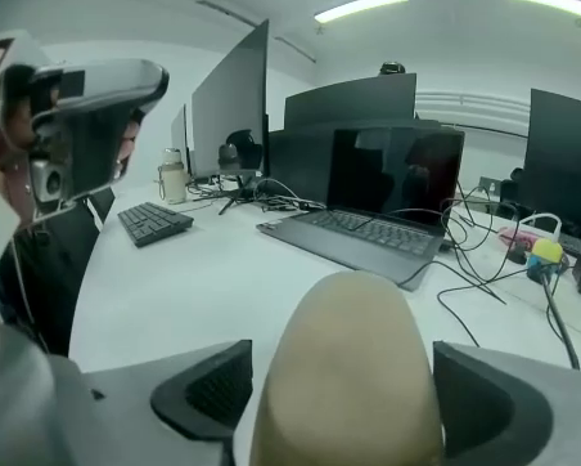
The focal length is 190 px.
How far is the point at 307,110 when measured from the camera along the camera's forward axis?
0.78 m

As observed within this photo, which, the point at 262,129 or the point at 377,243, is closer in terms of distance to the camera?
the point at 377,243

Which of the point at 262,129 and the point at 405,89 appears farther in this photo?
the point at 405,89

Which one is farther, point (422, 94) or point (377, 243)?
point (422, 94)

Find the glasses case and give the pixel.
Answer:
[343, 413]

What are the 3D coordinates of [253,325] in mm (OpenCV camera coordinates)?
(-37, 86, 175)

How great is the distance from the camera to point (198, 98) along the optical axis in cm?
71.6

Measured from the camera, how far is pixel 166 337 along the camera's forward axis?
0.16 m

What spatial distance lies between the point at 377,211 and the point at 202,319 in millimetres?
420

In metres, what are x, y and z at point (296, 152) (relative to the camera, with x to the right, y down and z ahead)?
(0.012, -0.262, 0.622)

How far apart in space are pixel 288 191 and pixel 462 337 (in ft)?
2.06

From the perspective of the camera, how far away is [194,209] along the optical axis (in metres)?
0.65

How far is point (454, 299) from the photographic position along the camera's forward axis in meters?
0.17

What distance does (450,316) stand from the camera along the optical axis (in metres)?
0.15

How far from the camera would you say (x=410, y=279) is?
207 millimetres

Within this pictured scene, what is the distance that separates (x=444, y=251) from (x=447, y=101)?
3145 millimetres

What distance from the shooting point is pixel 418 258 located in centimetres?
25.1

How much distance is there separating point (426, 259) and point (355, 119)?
0.61 meters
